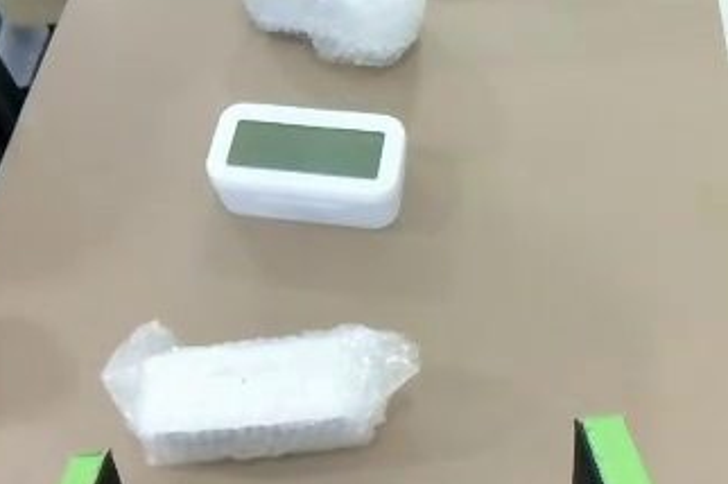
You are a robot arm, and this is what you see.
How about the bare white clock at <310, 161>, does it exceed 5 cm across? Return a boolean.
true
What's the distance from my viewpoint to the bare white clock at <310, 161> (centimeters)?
56.9 cm
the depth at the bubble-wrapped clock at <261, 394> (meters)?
0.462 m
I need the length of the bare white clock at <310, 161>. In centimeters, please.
13.7 cm
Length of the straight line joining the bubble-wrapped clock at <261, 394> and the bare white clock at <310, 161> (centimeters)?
17.8 cm
